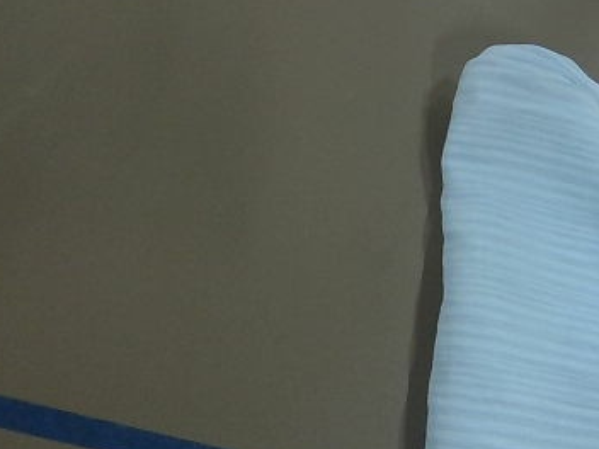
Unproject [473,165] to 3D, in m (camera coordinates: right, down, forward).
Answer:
(0.073, -0.025, 0.327)

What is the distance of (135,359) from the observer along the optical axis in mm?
290

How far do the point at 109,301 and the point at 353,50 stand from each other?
0.140m

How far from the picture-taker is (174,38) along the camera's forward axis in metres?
0.317

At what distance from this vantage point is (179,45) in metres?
0.317

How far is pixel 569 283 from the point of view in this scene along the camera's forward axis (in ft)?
1.067

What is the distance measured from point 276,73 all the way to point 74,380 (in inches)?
5.41

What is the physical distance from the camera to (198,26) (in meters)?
0.320

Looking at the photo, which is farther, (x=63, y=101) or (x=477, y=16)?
(x=477, y=16)

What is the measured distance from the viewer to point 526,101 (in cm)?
32.4

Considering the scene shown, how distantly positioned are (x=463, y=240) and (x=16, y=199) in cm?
16.9

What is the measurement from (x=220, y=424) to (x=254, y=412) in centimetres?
1.2

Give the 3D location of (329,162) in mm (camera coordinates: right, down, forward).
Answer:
(12, -25, 318)

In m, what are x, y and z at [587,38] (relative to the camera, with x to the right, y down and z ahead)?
(0.134, -0.086, 0.352)

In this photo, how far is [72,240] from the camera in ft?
0.967

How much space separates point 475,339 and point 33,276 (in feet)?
0.542

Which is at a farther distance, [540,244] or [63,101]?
[540,244]

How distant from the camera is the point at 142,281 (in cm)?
29.6

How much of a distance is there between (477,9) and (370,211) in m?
0.109

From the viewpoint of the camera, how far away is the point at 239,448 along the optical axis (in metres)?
0.290
